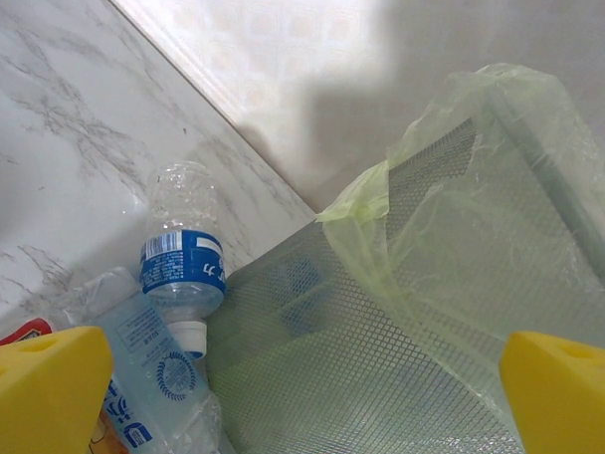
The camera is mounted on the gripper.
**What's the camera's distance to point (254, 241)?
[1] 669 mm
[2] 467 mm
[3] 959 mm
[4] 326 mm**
[2] 467 mm

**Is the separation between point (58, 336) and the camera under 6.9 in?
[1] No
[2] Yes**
[2] Yes

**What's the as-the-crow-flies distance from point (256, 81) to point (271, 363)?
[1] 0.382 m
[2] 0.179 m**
[1] 0.382 m

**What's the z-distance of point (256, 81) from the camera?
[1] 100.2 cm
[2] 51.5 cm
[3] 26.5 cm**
[2] 51.5 cm

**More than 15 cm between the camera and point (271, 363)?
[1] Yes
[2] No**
[1] Yes

